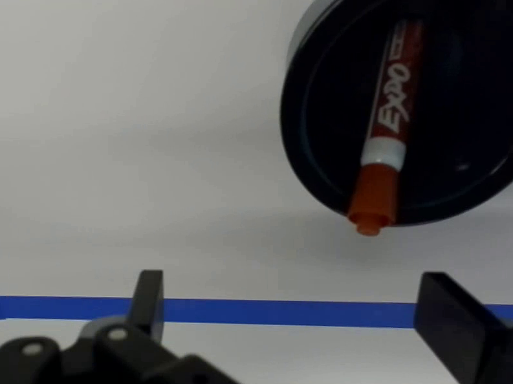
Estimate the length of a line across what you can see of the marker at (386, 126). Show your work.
Actual size ≈ 1.6 cm
Edges: (370, 123), (408, 131)
Apparent size = √((408 - 370)² + (131 - 123)²) = 39 px
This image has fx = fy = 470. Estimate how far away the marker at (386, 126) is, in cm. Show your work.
Distance = focal length · actual size / apparent size = 470 · 1.6 / 39 = 19.3 cm
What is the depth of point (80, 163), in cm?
31.7
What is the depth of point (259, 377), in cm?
40.2
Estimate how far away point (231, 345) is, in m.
0.386
